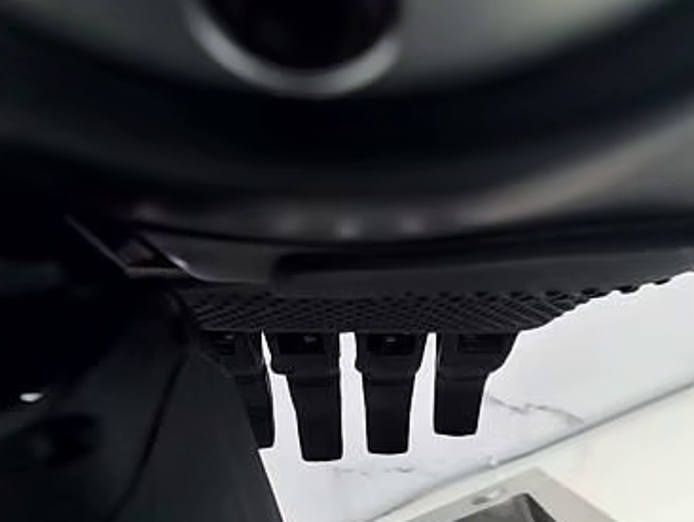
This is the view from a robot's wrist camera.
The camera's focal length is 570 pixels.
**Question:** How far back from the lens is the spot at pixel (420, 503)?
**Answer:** 0.566 m

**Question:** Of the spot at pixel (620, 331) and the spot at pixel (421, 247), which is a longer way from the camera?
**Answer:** The spot at pixel (620, 331)

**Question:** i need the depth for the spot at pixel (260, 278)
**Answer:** 0.066 m

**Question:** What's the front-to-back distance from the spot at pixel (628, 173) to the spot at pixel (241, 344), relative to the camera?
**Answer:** 0.048 m

